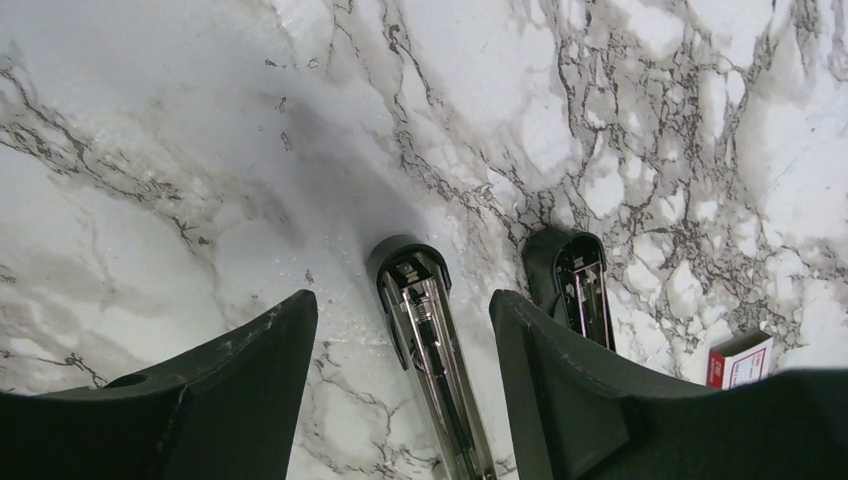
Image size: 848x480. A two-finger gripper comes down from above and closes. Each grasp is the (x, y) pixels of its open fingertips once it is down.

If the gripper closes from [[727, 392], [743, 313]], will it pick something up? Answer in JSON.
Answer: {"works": true}

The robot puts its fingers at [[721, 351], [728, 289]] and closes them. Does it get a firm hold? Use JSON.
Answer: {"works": false, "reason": "finger_hits_object"}

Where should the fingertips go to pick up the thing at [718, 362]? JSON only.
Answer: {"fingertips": [[731, 382], [738, 326]]}

